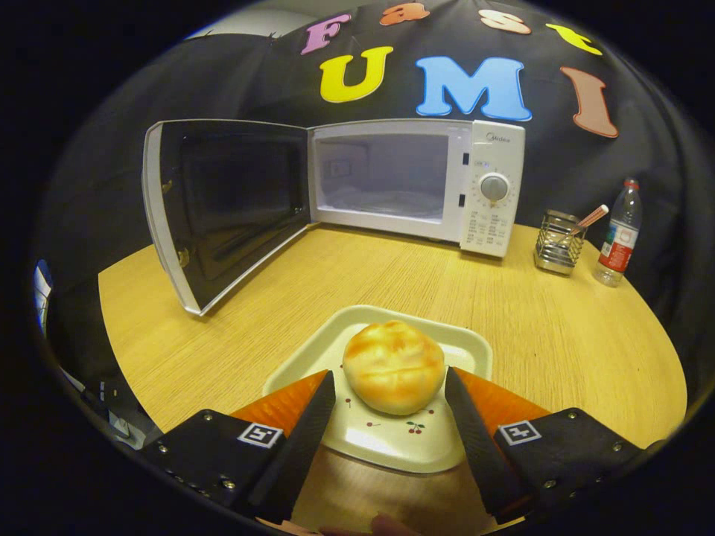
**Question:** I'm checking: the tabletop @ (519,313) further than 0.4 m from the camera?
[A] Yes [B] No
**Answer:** B

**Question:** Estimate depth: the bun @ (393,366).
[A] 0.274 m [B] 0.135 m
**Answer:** B

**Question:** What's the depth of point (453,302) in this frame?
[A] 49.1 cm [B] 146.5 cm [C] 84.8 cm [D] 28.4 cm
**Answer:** D

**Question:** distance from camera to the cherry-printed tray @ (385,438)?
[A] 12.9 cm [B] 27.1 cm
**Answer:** A

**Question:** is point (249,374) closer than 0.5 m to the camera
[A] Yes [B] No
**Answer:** A

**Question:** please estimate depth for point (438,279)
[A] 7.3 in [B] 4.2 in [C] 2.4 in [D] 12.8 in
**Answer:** D

